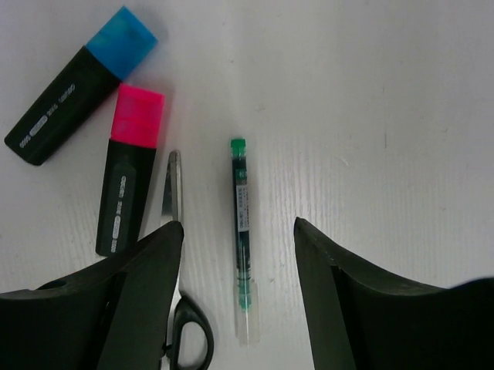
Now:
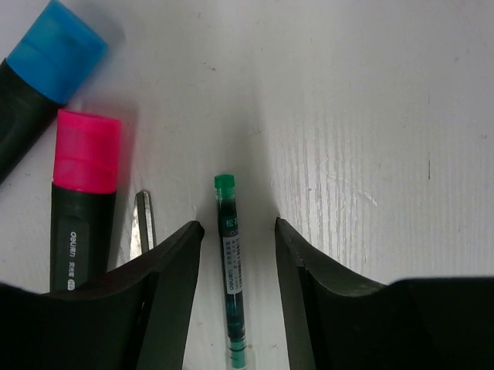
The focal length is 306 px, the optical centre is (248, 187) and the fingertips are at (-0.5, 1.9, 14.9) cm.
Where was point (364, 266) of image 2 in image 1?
[341, 213]
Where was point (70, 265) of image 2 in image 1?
[118, 204]
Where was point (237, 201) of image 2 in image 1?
[247, 157]
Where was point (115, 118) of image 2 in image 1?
[159, 93]
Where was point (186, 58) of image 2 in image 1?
[212, 52]
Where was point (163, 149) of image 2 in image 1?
[192, 118]
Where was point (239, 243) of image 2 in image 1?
[248, 190]
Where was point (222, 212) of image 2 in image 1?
[236, 166]
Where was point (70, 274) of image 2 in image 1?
[118, 211]
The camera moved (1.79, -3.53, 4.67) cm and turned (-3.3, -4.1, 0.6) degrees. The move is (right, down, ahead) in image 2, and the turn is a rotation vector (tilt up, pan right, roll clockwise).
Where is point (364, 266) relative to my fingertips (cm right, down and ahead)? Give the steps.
In image 1: (341, 213)
Lens distortion: small
Corrected for the turn = (341, 213) rotated by (3.3, 4.1, -0.6) degrees = (365, 195)
Shift in y = 195 − 266 = -71 px
Pixels from centre = 195 − 187 = 8 px
Depth = (focal length × move down − pixels from centre × move ahead) ÷ shift = (306 × (-3.53) − 8 × 4.67) ÷ (-71) = (-1080.18 − 37.36) ÷ (-71) = -1117.54 ÷ (-71) = 15.7 cm
Right of the camera = (x − centre x) × depth ÷ focal length = (364 − 248) × 15.7 ÷ 306 = 6.0 cm
Down from the camera = (y − centre y) × depth ÷ focal length = (266 − 187) × 15.7 ÷ 306 = 4.1 cm
From the fingertips = (right, down, depth) − fingertips = (6.0, 4.1, 15.7) − (-0.5, 1.9, 14.9) = (6.5, 2.2, 0.8) cm
Is that point where the fingertips would close? no
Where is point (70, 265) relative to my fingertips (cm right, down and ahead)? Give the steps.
In image 1: (118, 204)
Lens distortion: small
Corrected for the turn = (118, 204) rotated by (3.3, 4.1, -0.6) degrees = (143, 187)
Shift in y = 187 − 265 = -78 px
Pixels from centre = 187 − 187 = 0 px
Depth = (focal length × move down − pixels from centre × move ahead) ÷ shift = (306 × (-3.53) − 0 × 4.67) ÷ (-78) = (-1080.18 − 0) ÷ (-78) = -1080.18 ÷ (-78) = 13.8 cm
Right of the camera = (x − centre x) × depth ÷ focal length = (70 − 248) × 13.8 ÷ 306 = -8.0 cm
Down from the camera = (y − centre y) × depth ÷ focal length = (265 − 187) × 13.8 ÷ 306 = 3.5 cm
From the fingertips = (right, down, depth) − fingertips = (-8.0, 3.5, 13.8) − (-0.5, 1.9, 14.9) = (-7.5, 1.6, -1.1) cm
Is that point where the fingertips would close? no
